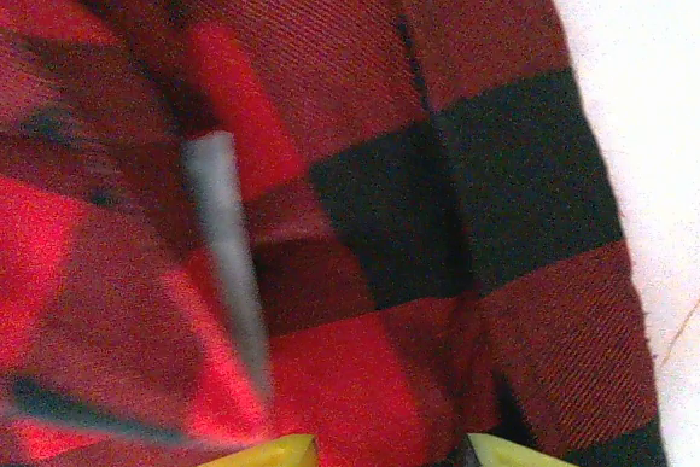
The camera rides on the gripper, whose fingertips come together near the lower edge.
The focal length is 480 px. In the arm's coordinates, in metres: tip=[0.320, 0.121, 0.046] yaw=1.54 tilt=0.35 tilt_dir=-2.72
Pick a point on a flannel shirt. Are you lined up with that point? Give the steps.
Flannel shirt: at (361, 241)
Where the gripper would land: (402, 421)
Gap right in the picture ≈ -0.009 m
Gap up in the picture ≈ 0.042 m
Picture right, in the arm's axes = (cos(yaw), sin(yaw)) = (cos(1.54), sin(1.54)) = (0.031, 1.000)
Picture up, in the arm's axes = (-sin(yaw), cos(yaw)) = (-1.000, 0.031)
Move = gap right · picture right + gap up · picture up = -0.009 · (0.031, 1.000) + 0.042 · (-1.000, 0.031) = (-0.042, -0.008) m
Goal = tip + move = (0.320, 0.121) + (-0.042, -0.008) = (0.278, 0.113) m
Distance to move = √((-0.042)² + (-0.008)²) = 0.043 m
Lined up (within 0.02 m)? 0.043 ≥ 0.02, so no
